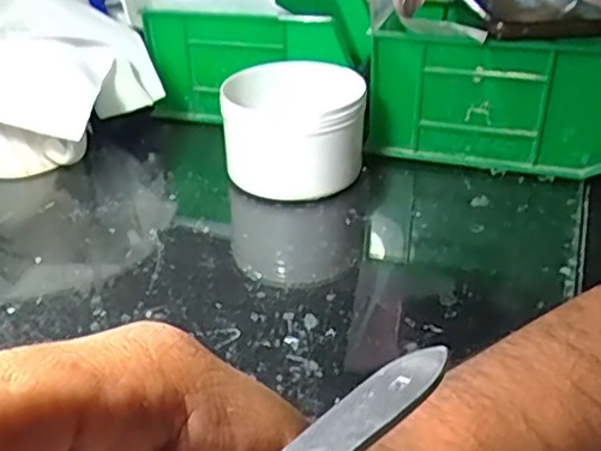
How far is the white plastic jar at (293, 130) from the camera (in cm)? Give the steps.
Edge pixels: (223, 130), (363, 130)
Real size ≈ 9.3 cm
Size in pixels = 363 - 223 = 140 px
Focal length ≈ 710 px
Distance from the camera = focal length × real size / size in pixels = 710 × 9.3 / 140 = 47.2 cm
